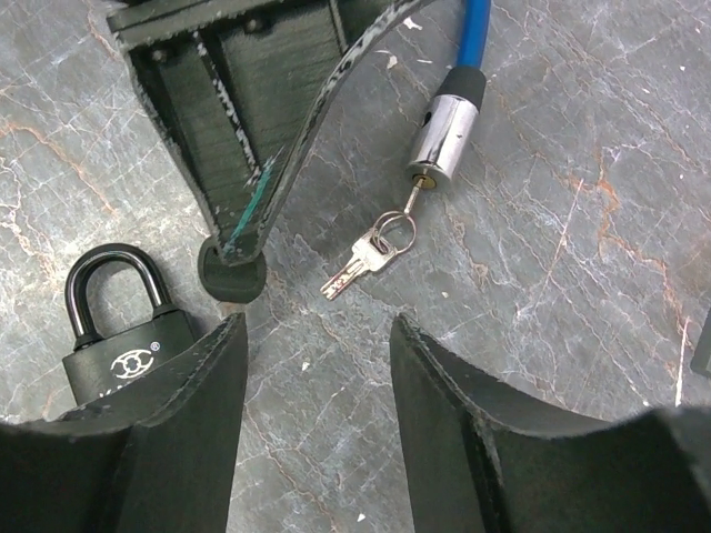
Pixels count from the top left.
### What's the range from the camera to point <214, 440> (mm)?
About 100 mm.

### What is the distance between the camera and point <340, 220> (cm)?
23.3 cm, roughly.

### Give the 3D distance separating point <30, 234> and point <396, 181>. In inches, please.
About 6.8 in.

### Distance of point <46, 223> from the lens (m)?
I'd say 0.210 m.

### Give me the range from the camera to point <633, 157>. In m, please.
Around 0.265 m.

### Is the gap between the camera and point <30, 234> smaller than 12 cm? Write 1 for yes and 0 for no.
0

